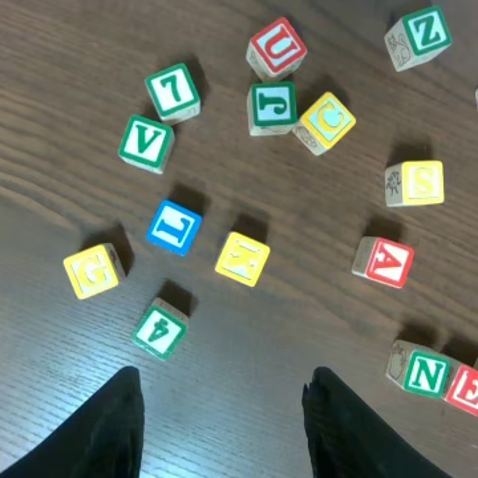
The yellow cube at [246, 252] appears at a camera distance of 0.299 metres.
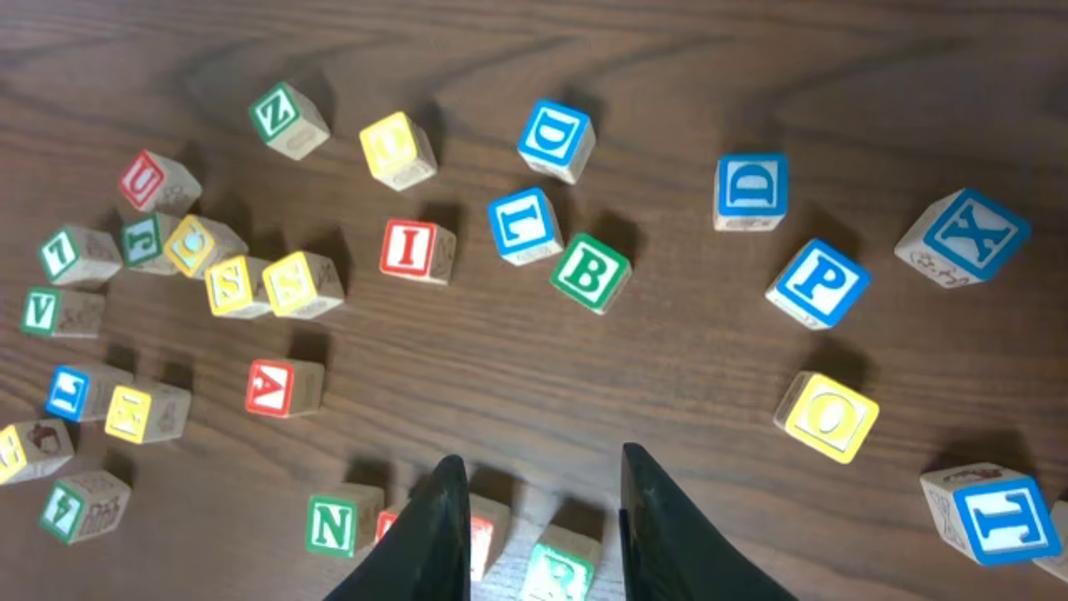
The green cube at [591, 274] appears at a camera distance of 0.269 metres.
